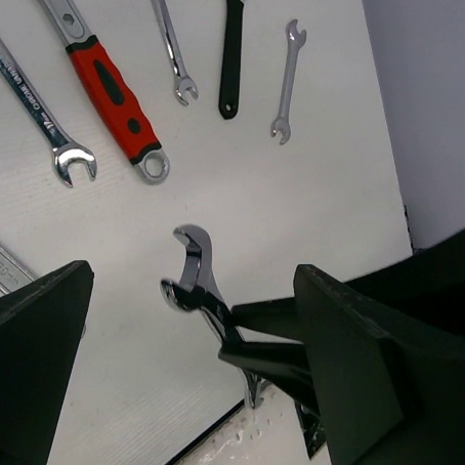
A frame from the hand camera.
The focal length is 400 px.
Prompt: To narrow the gap between the long combination wrench located at (7, 71) and the black-handled adjustable wrench located at (234, 50) by nudging only the black-handled adjustable wrench located at (234, 50), which side of the black-handled adjustable wrench located at (234, 50) do you touch, left or right, in the camera's view?
Response: Right

Prompt: Would a depth camera at this viewpoint give the small spanner located at (289, 81) a lesser depth reading than the long combination wrench located at (7, 71)?
Response: No

Prompt: Would a depth camera at this viewpoint give the long combination wrench located at (7, 71) a greater depth reading than the small spanner located at (289, 81)?
Response: No

Prompt: If a tag for the gripper must sit beside it facing the long combination wrench located at (7, 71), should it go on the gripper's right or left side?
Response: Left

